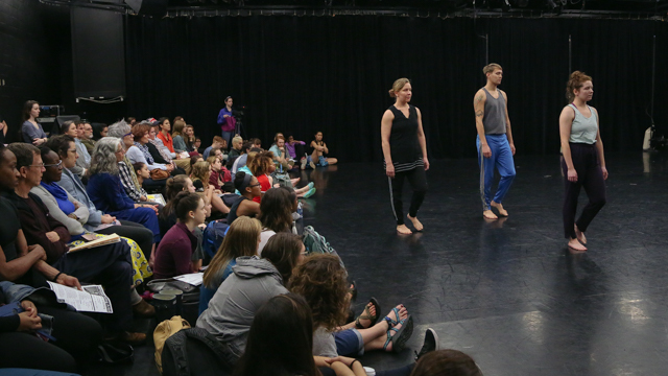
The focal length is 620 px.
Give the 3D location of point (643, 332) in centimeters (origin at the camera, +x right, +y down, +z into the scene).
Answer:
(147, 69, 297)

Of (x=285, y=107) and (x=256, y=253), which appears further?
(x=285, y=107)

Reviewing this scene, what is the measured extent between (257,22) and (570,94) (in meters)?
8.54

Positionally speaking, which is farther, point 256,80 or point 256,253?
point 256,80

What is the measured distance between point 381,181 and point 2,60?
5190mm

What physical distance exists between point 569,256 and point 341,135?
8.66 m

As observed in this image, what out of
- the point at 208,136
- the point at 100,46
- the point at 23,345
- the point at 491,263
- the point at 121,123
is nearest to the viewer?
the point at 23,345

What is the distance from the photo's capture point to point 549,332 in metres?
3.01

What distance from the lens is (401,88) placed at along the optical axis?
5.08 m

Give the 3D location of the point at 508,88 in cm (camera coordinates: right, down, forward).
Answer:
(372, -212, 1328)

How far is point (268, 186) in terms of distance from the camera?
5.09 meters

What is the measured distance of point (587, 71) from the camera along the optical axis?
13.5 metres

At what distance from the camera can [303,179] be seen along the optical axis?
9688 mm

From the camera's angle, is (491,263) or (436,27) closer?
(491,263)

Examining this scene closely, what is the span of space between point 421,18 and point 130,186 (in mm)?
9038

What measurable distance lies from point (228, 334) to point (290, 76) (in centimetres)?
1051

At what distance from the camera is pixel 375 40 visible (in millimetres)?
12469

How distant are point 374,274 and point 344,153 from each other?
8786mm

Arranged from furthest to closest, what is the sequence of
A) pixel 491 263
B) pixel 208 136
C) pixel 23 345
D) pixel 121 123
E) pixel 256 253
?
pixel 208 136, pixel 121 123, pixel 491 263, pixel 256 253, pixel 23 345

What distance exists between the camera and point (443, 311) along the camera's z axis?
337 cm

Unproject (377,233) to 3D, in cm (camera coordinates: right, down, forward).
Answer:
(37, 39, 534)

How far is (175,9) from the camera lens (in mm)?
11664

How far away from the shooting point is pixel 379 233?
5336 millimetres
